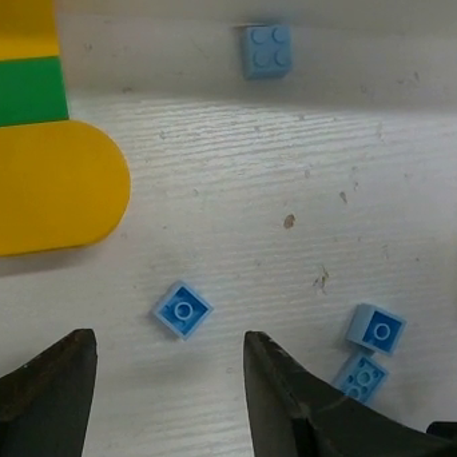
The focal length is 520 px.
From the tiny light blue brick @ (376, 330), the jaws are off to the left as seen in the photo.
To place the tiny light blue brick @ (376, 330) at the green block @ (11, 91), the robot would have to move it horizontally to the left in the image.
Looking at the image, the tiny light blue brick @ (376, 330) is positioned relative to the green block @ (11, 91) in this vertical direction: down.
